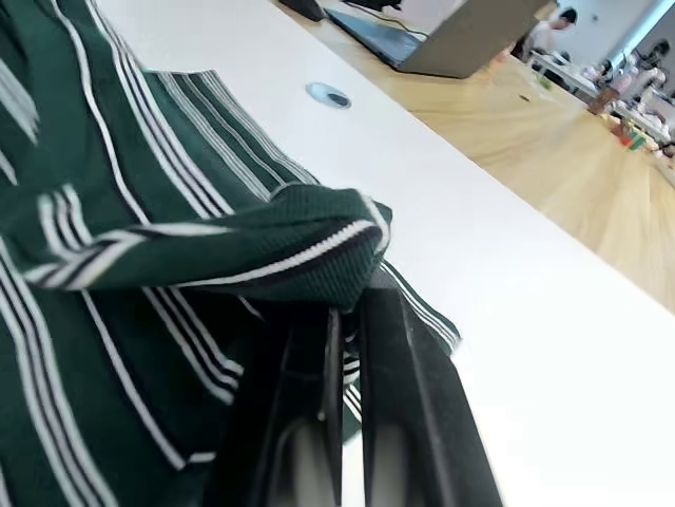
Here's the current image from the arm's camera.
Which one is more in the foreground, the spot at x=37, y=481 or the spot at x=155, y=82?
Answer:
The spot at x=37, y=481
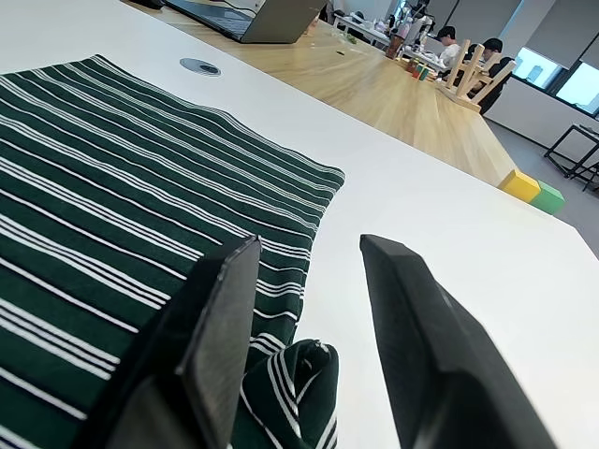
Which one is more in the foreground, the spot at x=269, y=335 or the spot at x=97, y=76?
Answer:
The spot at x=269, y=335
